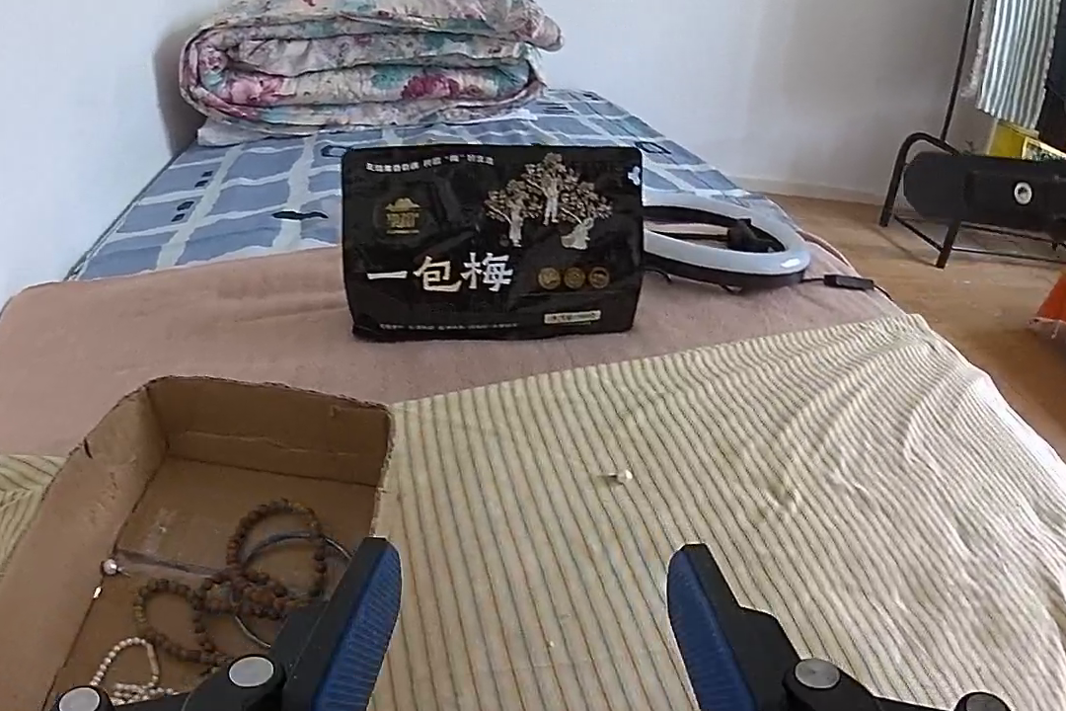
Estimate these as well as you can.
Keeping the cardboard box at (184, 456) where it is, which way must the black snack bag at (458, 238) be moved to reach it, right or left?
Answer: left
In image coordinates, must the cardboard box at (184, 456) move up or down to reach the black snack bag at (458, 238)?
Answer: up
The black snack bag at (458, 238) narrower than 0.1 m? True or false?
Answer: false
